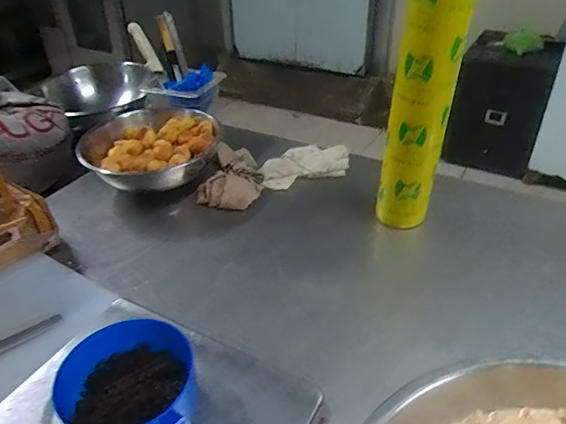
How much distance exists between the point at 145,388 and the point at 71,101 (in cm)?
110.1

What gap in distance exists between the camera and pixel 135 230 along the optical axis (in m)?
0.86

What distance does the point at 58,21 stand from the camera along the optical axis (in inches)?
91.69

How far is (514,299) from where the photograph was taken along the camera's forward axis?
711 mm

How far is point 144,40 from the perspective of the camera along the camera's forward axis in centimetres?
106.8

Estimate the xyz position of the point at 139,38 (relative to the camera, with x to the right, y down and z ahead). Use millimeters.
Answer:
(-316, -382, 1033)

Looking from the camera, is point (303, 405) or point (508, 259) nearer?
point (303, 405)

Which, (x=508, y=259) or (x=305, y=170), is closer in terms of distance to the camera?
(x=508, y=259)

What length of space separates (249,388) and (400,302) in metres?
0.32

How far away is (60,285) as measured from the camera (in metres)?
0.73

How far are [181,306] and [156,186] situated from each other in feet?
0.92

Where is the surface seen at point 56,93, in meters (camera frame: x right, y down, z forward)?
(-0.604, -0.317, 1.253)

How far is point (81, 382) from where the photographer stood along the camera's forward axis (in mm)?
470

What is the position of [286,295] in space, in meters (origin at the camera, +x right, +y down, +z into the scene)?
(0.005, 0.127, 0.712)

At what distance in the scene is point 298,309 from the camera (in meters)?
0.69

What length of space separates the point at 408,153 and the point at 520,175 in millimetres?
1797

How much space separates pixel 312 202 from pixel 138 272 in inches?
15.21

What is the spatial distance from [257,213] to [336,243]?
0.17 meters

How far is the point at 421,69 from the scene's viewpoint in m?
0.69

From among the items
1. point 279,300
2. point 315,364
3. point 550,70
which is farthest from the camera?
point 550,70

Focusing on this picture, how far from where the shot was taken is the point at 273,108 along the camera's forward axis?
2.86 meters

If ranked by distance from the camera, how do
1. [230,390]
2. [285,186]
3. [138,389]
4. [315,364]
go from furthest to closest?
1. [285,186]
2. [315,364]
3. [230,390]
4. [138,389]

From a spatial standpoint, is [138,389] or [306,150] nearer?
[138,389]
